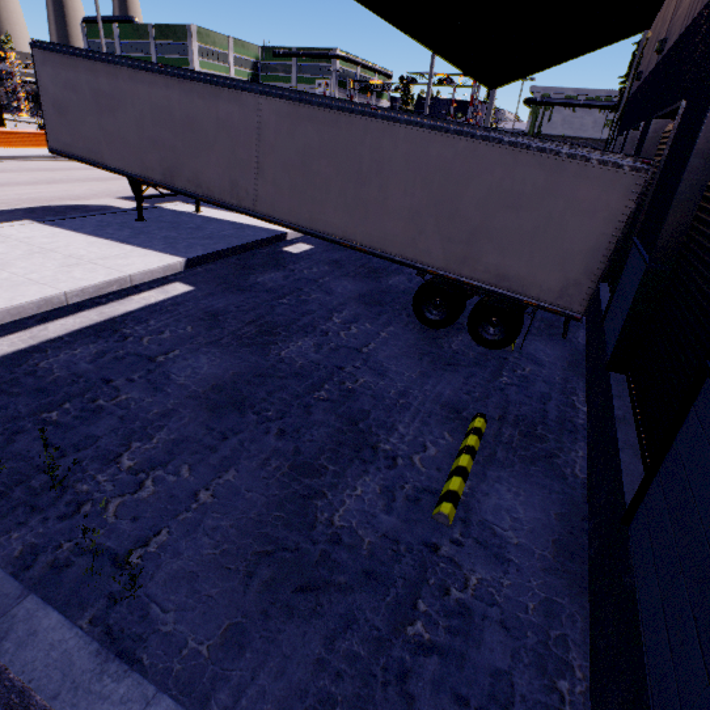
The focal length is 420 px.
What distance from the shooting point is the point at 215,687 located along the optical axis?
329 cm

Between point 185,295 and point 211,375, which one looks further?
point 185,295

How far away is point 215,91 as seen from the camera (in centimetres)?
923

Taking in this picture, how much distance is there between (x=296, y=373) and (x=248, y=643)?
4026 millimetres

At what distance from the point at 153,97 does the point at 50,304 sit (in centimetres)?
612

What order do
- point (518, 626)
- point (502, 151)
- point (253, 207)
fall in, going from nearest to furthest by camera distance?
point (518, 626), point (502, 151), point (253, 207)

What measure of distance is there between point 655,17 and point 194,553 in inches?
877

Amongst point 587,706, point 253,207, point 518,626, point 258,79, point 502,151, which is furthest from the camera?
point 258,79

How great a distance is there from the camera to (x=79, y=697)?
2632mm

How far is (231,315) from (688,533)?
774 cm

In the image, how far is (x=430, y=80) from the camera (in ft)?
68.7

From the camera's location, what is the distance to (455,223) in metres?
8.04

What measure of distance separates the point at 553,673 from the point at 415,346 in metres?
5.63

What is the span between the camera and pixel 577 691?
3.58 m

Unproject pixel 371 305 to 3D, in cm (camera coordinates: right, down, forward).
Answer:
(40, -119, 991)

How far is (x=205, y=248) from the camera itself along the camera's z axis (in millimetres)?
10322

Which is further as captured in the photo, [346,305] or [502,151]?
[346,305]

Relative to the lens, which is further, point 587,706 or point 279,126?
point 279,126

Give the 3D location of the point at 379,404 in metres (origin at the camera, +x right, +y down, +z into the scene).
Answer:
(0.39, 0.75, 6.62)

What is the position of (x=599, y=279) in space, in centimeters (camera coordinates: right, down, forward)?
(435, -136, 730)

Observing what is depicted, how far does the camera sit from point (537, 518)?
5.09 metres

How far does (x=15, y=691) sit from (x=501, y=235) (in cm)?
819

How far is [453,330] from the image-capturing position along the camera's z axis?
368 inches
